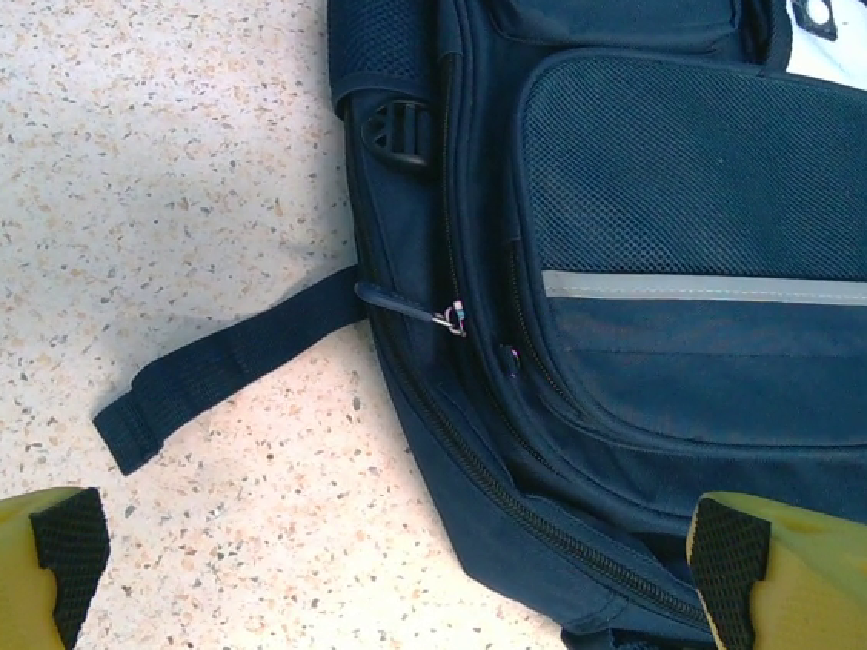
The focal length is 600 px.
[request] On which side of the loose strap @ (223,377), right or left as the camera sees it, should a brace go so it doesn't tip when the gripper pulls it sideways?
[reply] right
[request] If the camera pans right, does the loose strap @ (223,377) leave the frame later or earlier than whatever is at the centre right now?
[reply] earlier
